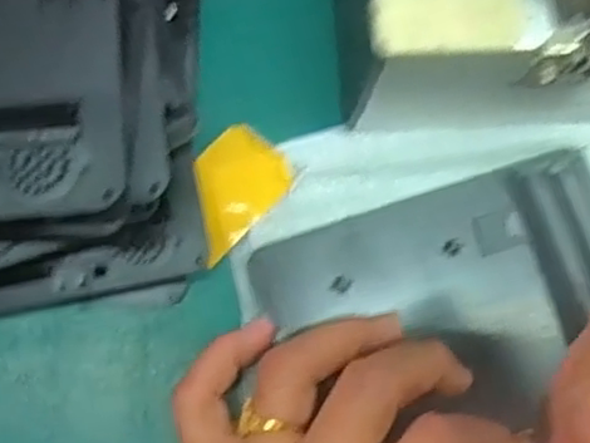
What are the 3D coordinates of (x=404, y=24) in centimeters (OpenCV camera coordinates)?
(3.1, -5.7, 23.6)

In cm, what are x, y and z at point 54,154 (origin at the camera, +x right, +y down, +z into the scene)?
(-6.4, -1.8, 21.1)

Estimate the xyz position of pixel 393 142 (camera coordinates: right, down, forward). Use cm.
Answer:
(3.6, -3.0, 30.4)

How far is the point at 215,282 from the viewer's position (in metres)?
0.297

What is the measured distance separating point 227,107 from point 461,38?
0.113 m

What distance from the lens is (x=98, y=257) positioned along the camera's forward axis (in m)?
0.272

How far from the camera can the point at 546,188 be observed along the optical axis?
11.74 inches

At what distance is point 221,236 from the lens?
30.4 cm

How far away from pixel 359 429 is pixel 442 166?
4.25 inches

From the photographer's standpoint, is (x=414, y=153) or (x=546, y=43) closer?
(x=546, y=43)

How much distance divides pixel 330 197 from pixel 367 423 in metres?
0.088

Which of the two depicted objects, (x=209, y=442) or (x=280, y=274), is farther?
(x=280, y=274)

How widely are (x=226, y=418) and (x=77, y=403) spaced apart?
0.060 m

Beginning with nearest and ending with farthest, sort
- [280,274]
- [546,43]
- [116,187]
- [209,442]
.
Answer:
[116,187]
[546,43]
[209,442]
[280,274]

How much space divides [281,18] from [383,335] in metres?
0.143

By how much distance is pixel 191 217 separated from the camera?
27.5cm

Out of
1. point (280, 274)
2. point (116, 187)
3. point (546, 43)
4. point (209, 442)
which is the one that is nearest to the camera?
point (116, 187)

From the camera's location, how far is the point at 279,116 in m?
0.335

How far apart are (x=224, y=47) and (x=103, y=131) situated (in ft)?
0.395

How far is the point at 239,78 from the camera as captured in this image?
1.068 feet

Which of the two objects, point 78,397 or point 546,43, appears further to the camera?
point 78,397

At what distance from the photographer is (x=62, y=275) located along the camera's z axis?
0.887ft

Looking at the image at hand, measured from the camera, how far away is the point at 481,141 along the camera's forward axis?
306 mm
